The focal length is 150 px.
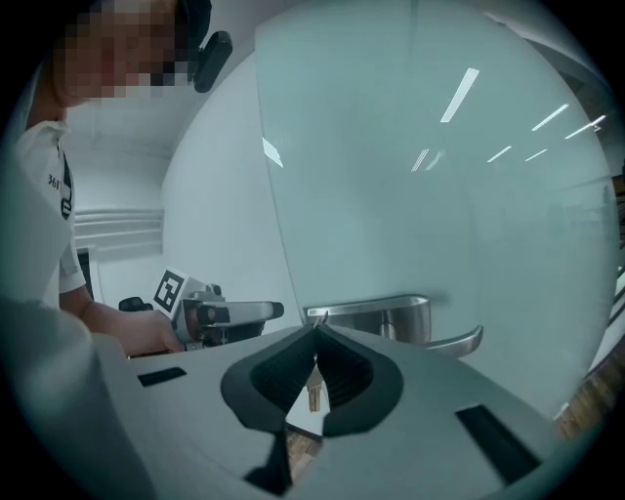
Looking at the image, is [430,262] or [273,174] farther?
[273,174]

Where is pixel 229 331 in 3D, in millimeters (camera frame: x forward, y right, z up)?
(167, -112, -109)

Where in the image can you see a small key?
(315,391)

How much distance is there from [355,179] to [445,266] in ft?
0.561

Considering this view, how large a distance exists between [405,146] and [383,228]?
12.8cm

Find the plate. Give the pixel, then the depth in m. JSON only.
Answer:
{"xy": [376, 315], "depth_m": 0.165}

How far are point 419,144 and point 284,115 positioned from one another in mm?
248

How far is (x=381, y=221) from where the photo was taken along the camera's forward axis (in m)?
0.185

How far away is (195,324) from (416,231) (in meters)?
0.303

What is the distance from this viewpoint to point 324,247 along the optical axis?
0.209m

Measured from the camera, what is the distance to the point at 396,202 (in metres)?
0.177

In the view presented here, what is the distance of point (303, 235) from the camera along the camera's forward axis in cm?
21.8

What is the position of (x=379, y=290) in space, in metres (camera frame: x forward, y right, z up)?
(0.185, 0.088, -0.055)

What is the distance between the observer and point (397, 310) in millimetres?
155

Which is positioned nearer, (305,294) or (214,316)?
(214,316)

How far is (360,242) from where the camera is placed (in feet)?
0.637

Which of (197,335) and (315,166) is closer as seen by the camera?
(197,335)

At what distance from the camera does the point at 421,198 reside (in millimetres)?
166

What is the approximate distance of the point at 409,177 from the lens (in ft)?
0.556
